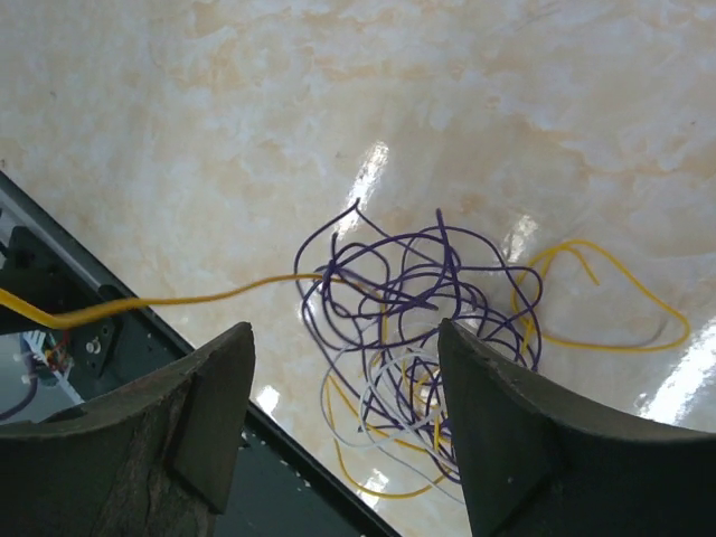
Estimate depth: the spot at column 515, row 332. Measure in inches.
9.7 in.

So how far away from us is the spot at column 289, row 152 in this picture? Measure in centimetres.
31.4 cm.

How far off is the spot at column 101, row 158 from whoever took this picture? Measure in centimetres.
41.5 cm.

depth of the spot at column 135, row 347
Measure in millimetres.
400 mm.

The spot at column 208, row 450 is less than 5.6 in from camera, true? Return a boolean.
True

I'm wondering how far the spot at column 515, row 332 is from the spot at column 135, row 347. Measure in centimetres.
33.2 cm.

